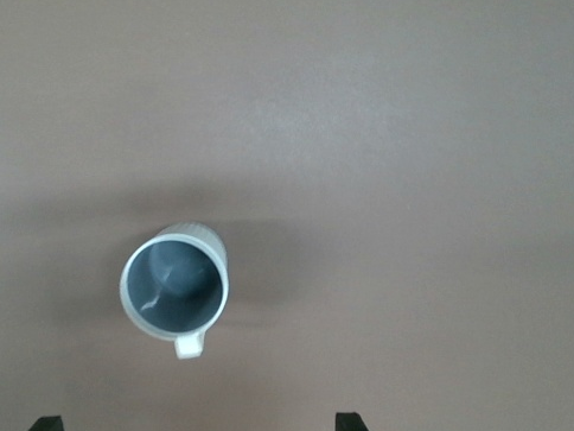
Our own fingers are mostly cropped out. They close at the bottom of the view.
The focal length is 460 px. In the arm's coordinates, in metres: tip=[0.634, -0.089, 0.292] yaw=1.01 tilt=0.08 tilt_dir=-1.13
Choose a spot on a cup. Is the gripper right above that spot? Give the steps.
Cup: pixel (173, 283)
Where the gripper would land: (224, 285)
Error right in the picture ≈ -0.053 m
Error up in the picture ≈ -0.018 m
Picture right, in the arm's axes = (cos(yaw), sin(yaw)) = (cos(1.01), sin(1.01)) = (0.532, 0.847)
Picture up, in the arm's axes = (-sin(yaw), cos(yaw)) = (-0.847, 0.532)
Move = error right × picture right + error up × picture up = -0.053 × (0.532, 0.847) + (-0.018) × (-0.847, 0.532) = (-0.013, -0.054) m
New position = tip + move = (0.634, -0.089) + (-0.013, -0.054) = (0.621, -0.143) m
Length of the move = √((-0.013)² + (-0.054)²) = 0.056 m
Lined up (within 0.02 m)? 0.056 ≥ 0.02, so no
